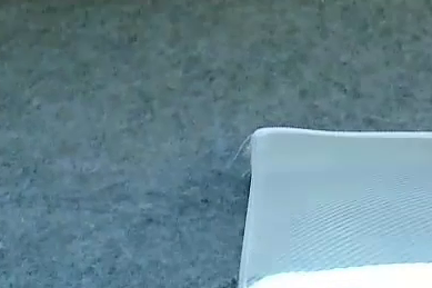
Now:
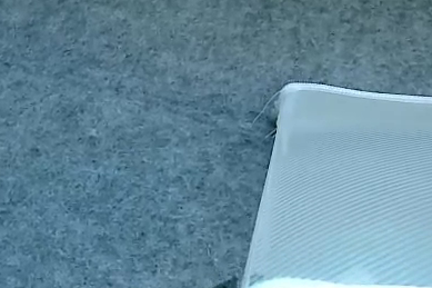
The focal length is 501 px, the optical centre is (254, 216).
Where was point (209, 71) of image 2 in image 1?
[104, 166]
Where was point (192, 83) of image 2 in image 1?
[90, 180]
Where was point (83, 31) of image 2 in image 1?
out of view
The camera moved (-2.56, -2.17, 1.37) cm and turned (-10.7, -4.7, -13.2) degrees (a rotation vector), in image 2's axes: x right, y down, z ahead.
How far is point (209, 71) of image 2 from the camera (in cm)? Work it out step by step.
In image 1: (104, 166)
Lens distortion: small
With the camera's turn undone = (104, 166) rotated by (10.7, 4.7, 13.2) degrees = (169, 42)
Shift in x = 169 - 209 = -40 px
Pixels from centre = 169 - 254 = -85 px
Depth = (focal length * move right - pixels from centre * move ahead) / shift = (501 * (-2.56) - (-85) * 1.37) / (-40) = (-1282.56 - (-116.45)) / (-40) = -1166.11 / (-40) = 29.2 cm
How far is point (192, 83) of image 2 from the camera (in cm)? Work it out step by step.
In image 1: (90, 180)
Lens distortion: small
With the camera's turn undone = (90, 180) rotated by (10.7, 4.7, 13.2) degrees = (152, 53)
Shift in x = 152 - 192 = -40 px
Pixels from centre = 152 - 254 = -102 px
Depth = (focal length * move right - pixels from centre * move ahead) / shift = (501 * (-2.56) - (-102) * 1.37) / (-40) = (-1282.56 - (-139.74)) / (-40) = -1142.82 / (-40) = 28.6 cm
